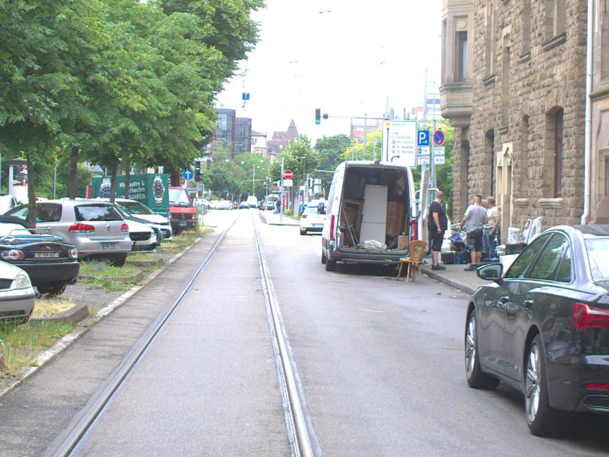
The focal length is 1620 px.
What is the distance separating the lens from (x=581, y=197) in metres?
33.4

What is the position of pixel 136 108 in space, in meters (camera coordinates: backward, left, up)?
(-37.33, 3.88, 2.75)

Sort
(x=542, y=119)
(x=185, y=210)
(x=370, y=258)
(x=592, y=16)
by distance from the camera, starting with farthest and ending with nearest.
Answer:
(x=185, y=210), (x=542, y=119), (x=370, y=258), (x=592, y=16)

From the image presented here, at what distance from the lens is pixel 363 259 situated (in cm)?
3613

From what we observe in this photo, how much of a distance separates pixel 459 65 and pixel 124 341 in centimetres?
3516

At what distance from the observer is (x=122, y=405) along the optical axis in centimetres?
1208

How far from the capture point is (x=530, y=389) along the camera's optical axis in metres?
11.8

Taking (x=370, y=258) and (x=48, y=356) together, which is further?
(x=370, y=258)

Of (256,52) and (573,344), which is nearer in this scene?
(573,344)

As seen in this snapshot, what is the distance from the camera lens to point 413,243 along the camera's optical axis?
3727cm

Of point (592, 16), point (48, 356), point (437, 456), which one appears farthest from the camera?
point (592, 16)

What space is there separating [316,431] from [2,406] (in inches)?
89.0

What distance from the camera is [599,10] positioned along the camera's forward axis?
32.6m

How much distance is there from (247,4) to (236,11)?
101 centimetres

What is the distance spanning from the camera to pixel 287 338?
1853 cm

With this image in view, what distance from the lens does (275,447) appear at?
10.1 metres

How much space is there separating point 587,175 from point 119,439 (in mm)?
23563

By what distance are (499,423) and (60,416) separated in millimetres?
3142

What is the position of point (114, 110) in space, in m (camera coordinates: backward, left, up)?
(-37.16, 4.37, 2.70)

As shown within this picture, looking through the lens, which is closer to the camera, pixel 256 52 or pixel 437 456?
pixel 437 456

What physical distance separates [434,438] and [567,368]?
1114 millimetres

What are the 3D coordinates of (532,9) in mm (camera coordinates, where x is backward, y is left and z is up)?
(-40181, -5610, 5359)

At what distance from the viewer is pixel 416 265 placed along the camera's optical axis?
34.7 m
